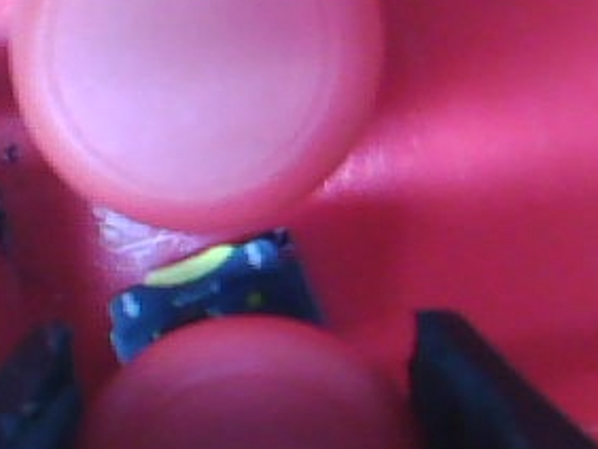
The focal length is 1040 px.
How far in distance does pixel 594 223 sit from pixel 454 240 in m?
0.024

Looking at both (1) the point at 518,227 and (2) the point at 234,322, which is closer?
(2) the point at 234,322

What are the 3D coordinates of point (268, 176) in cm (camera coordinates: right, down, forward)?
(-0.3, -0.5, 10.6)

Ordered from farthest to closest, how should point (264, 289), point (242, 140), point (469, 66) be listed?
point (469, 66) → point (264, 289) → point (242, 140)

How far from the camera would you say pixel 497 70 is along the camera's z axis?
0.180m

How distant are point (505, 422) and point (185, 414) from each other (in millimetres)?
32

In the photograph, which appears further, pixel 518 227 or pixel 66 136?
pixel 518 227

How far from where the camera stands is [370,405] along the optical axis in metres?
0.106

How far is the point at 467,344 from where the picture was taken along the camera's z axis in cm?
10.6

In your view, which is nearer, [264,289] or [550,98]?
[264,289]

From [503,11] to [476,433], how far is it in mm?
102

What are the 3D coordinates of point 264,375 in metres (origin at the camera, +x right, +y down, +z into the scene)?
(-0.004, 0.015, 0.106)

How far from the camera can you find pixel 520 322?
186 mm

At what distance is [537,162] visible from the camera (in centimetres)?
18.2

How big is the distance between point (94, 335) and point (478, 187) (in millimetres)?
72

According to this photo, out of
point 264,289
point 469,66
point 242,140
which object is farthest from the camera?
point 469,66

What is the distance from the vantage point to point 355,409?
10.5 cm

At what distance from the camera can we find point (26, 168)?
0.597ft

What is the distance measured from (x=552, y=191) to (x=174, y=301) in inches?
3.05

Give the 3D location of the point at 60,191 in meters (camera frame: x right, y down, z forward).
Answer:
(-0.042, -0.006, 0.183)

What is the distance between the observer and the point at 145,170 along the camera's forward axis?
4.18 inches

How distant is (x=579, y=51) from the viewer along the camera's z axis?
7.07 inches

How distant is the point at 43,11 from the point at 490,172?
9.9cm
